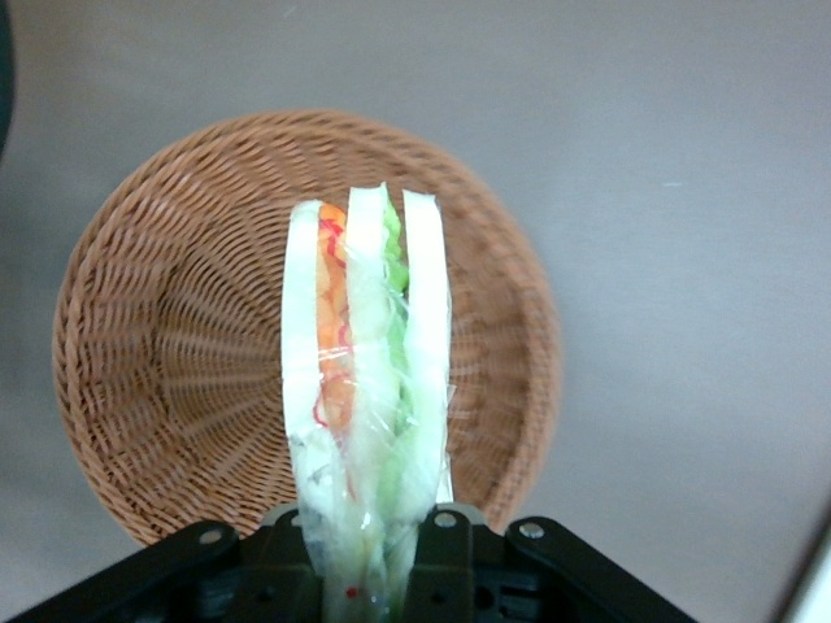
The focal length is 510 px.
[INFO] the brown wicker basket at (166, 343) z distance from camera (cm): 33
